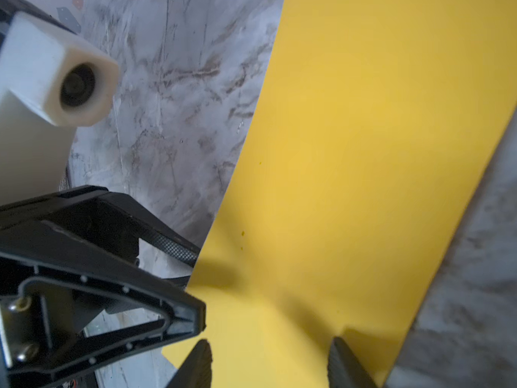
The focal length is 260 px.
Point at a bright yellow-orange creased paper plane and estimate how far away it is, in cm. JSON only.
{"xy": [401, 66], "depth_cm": 8.0}
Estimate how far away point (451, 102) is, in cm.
7.2
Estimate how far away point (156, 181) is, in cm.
20.8
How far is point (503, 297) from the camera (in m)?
0.07
